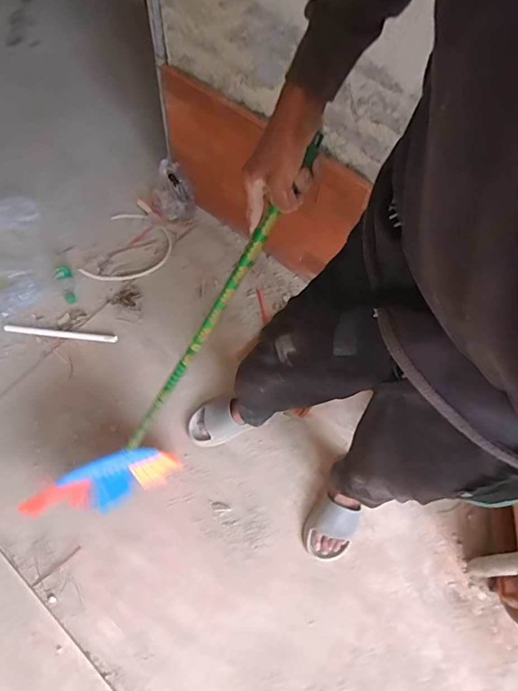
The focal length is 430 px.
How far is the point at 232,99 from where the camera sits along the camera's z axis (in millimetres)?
1188

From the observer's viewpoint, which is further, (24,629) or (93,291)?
(93,291)

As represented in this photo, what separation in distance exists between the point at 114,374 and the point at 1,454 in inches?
14.46

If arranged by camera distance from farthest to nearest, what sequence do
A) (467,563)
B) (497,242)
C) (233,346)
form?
(233,346)
(467,563)
(497,242)

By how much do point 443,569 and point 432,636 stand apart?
0.505 feet

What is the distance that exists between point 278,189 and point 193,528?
34.07 inches

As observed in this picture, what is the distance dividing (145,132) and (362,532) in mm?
1575

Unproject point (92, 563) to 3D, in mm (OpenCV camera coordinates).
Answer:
(-415, 542, 993)

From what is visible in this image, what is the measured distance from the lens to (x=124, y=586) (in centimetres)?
97.7

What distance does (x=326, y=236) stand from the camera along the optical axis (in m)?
1.30

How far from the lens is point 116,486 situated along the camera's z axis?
1.02 meters

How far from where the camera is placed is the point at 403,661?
3.132 ft

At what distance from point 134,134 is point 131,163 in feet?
0.33

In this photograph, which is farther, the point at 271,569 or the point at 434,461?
the point at 271,569

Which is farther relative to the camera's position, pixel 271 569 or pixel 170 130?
pixel 170 130

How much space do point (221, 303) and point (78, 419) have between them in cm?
73.8

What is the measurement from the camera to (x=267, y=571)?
1.02m

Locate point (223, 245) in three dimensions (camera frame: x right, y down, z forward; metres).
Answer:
(-0.127, -0.332, 1.501)

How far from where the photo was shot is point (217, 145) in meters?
1.33

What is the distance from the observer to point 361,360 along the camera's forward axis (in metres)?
0.48

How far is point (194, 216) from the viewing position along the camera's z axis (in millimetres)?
1510

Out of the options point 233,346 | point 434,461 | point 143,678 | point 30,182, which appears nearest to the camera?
point 434,461

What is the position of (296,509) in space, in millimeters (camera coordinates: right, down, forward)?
(93, 427, 1091)
